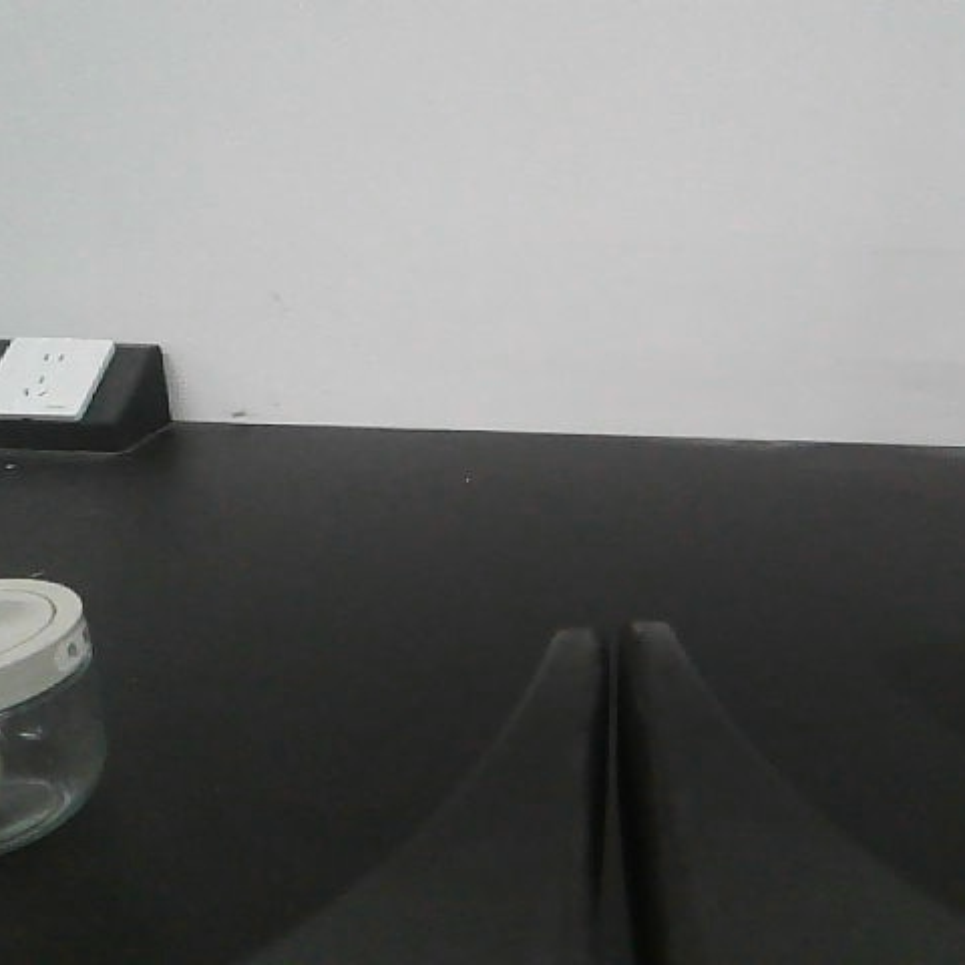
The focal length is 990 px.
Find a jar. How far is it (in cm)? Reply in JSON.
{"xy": [17, 716], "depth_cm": 35.1}
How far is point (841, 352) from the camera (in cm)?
85.3
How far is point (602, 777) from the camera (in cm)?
9.2
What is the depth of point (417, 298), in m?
0.85
